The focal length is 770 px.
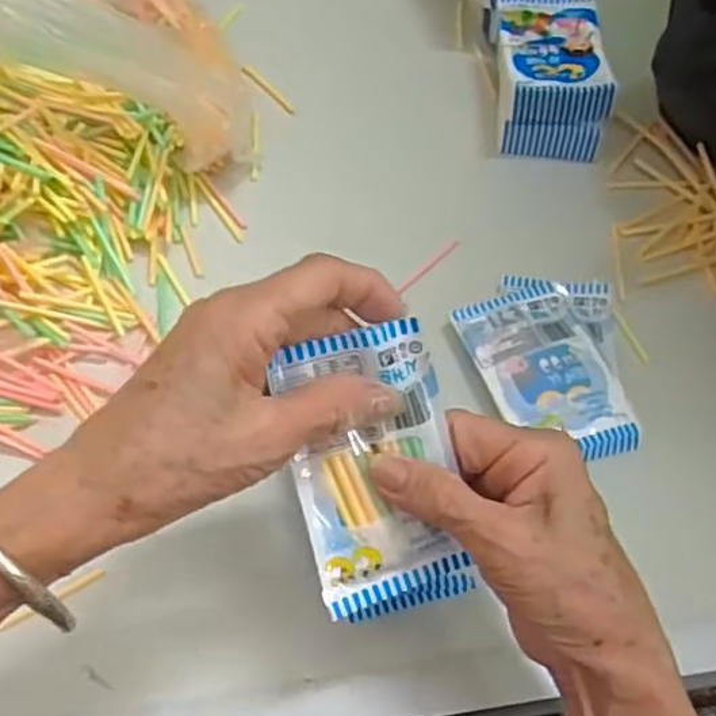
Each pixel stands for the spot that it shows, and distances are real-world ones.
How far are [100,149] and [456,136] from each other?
24.2 cm

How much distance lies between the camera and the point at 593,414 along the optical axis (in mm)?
410

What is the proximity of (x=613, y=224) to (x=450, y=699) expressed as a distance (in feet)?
1.036

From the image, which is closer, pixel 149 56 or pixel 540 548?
pixel 540 548

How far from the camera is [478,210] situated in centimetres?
51.4

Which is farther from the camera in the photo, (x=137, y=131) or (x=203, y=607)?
(x=137, y=131)

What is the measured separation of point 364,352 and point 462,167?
28.7 cm

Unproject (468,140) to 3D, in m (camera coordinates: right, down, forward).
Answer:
(0.078, -0.154, 0.549)

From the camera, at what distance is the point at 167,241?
48.6cm

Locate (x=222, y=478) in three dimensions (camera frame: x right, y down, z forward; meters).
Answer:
(-0.043, 0.038, 0.244)

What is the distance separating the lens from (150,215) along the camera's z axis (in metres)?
0.484

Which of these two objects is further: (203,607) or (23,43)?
(23,43)

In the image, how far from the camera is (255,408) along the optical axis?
0.252m

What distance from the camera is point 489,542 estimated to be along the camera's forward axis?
0.271 metres

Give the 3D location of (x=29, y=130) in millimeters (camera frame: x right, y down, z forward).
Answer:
(-201, -139, 474)

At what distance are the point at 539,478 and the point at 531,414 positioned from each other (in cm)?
12.9

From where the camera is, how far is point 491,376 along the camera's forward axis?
0.423 m

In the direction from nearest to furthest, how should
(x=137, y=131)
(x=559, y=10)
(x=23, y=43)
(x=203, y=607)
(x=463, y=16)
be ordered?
(x=203, y=607), (x=23, y=43), (x=137, y=131), (x=559, y=10), (x=463, y=16)

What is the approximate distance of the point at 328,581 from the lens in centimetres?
29.5

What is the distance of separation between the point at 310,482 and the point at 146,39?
0.989 ft

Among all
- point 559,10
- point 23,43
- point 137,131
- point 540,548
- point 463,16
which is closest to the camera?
point 540,548

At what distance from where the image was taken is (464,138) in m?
0.550

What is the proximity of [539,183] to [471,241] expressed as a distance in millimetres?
71
